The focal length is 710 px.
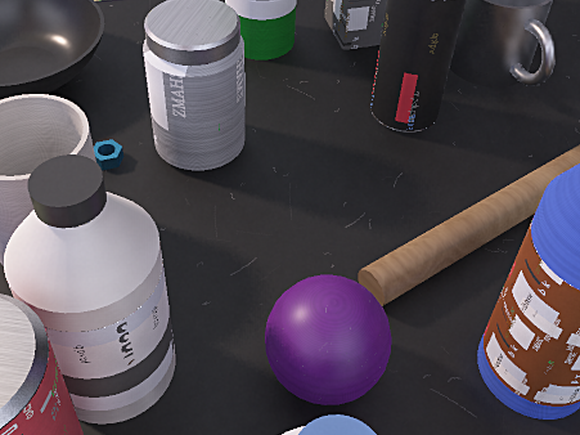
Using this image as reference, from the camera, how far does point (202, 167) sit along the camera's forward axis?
0.497 m

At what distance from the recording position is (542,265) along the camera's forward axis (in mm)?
324

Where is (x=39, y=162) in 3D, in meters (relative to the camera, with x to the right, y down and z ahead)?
(-0.162, -0.035, 0.457)

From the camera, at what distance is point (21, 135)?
436 millimetres

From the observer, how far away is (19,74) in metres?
0.563

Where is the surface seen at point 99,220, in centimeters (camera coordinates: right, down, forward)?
(-8.1, 0.1, 30.2)

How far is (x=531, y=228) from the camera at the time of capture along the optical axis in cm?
33.4

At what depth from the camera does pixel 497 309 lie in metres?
0.383

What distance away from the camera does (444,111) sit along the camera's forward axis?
1.840 feet

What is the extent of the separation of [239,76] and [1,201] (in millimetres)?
166

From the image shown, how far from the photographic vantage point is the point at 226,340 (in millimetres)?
417

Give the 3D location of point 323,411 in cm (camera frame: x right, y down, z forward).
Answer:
(1.8, 10.4, 39.2)

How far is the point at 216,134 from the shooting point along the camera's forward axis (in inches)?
18.79
